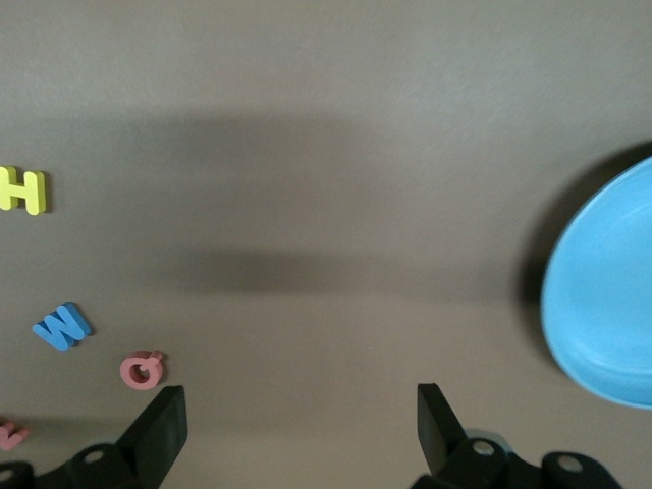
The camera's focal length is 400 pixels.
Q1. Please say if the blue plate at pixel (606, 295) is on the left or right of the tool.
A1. Right

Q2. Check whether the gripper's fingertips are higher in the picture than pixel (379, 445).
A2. Yes

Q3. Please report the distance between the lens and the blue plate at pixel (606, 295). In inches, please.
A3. 11.2 in

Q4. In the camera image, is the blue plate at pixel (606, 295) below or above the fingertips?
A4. Above

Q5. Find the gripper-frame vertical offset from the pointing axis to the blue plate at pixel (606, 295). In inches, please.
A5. Up 0.4 in

